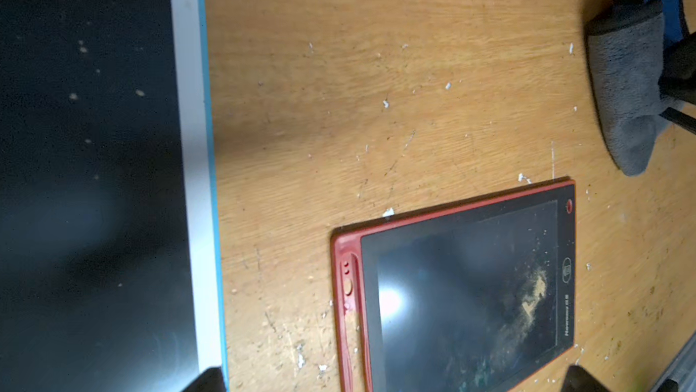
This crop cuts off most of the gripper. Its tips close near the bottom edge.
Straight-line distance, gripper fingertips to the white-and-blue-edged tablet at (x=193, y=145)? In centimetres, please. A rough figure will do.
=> 11
